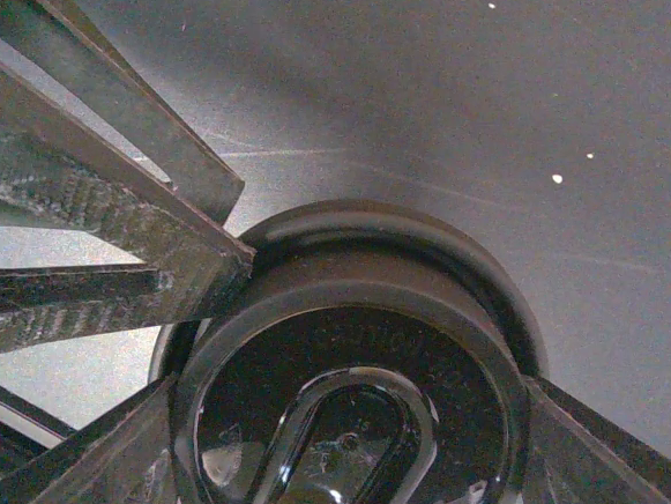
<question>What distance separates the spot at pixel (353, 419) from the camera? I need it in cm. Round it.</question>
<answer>Approx. 9 cm</answer>
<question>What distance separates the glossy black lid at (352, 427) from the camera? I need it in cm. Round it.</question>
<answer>Approx. 9 cm</answer>
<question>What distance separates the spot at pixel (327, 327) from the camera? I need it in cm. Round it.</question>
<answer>Approx. 8 cm</answer>
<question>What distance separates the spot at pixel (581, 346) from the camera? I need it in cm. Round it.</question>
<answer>Approx. 22 cm</answer>
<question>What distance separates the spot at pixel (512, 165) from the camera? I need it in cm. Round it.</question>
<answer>Approx. 20 cm</answer>
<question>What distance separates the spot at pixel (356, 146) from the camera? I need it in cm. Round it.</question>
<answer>Approx. 20 cm</answer>
